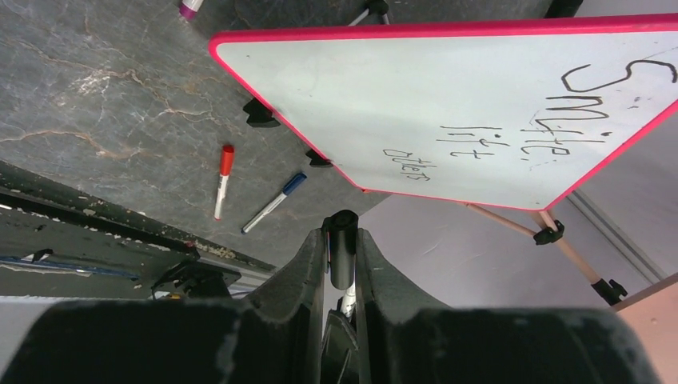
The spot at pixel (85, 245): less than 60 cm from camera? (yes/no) yes
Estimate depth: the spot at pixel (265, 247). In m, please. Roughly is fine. The camera is 0.68 m from the spot at pixel (265, 247).
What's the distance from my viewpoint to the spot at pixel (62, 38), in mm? Around 207 mm.
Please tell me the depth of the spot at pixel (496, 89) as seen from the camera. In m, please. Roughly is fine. 0.22 m or so.
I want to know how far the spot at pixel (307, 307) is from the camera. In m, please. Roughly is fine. Depth: 0.08 m.
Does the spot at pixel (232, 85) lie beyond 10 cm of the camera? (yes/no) yes
